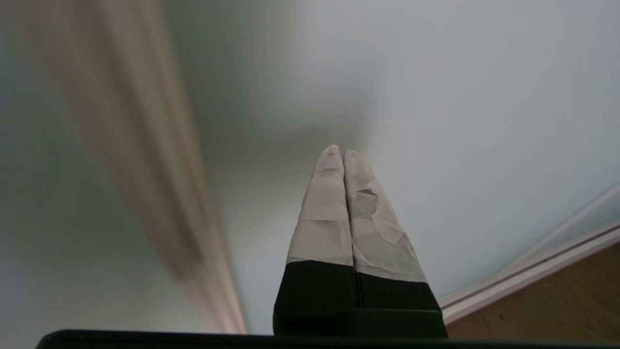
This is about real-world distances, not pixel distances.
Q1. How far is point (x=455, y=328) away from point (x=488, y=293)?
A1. 0.145 m

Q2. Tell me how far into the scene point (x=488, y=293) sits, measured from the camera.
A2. 0.902 m

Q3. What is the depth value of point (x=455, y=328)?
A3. 0.865 m

